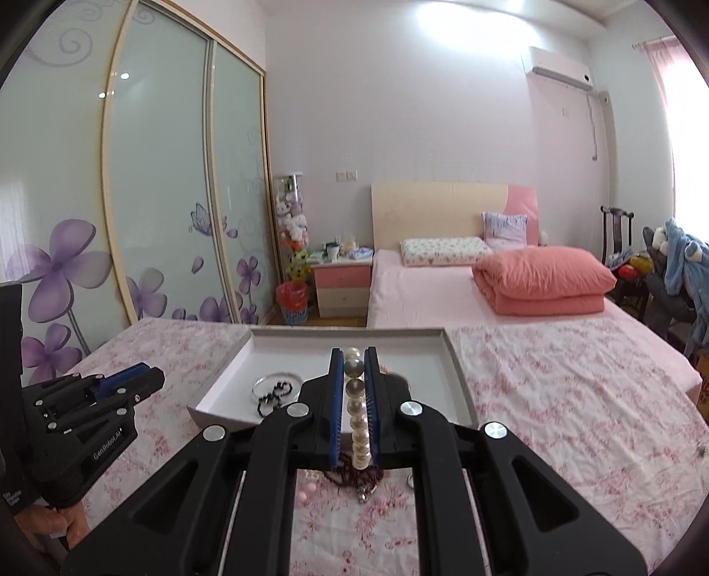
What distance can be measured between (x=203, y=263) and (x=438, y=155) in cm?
194.0

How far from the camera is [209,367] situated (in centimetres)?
39.7

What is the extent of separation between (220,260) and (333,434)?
5.696 feet

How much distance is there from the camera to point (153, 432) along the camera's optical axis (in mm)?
247

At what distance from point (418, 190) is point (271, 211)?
50.25 inches

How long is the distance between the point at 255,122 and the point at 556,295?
2.425 metres

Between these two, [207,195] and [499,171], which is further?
[499,171]

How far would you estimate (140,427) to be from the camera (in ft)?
0.818

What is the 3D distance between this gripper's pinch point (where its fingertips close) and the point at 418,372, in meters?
0.265

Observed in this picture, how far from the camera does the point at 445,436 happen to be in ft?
0.200

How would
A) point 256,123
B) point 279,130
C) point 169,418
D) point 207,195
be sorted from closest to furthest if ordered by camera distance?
point 169,418 → point 207,195 → point 256,123 → point 279,130

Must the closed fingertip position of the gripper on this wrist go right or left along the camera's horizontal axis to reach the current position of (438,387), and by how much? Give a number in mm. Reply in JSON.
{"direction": "right", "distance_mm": 110}

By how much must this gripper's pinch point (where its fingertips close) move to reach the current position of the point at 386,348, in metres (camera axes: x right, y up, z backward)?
(0.051, -0.060, -0.295)

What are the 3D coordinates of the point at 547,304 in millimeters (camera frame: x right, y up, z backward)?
(879, -77, -1013)

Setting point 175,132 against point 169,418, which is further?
point 175,132

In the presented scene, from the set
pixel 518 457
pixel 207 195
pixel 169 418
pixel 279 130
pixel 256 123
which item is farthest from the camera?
pixel 279 130

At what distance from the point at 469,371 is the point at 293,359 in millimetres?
267

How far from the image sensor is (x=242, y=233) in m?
1.818

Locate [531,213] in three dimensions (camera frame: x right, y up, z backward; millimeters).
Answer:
(1552, 644, -1957)

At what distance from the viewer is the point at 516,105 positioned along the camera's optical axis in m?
1.730

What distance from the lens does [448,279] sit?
155.6 cm

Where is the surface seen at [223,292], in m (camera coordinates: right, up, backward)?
(-0.839, -0.032, -1.618)

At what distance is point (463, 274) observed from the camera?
5.285 ft

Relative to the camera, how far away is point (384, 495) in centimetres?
19.4

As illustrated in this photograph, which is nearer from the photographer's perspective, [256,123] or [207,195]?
[207,195]

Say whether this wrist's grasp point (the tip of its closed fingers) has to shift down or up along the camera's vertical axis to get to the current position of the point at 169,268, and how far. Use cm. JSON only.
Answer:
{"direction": "up", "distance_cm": 13.3}

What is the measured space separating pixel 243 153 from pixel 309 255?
1005 millimetres
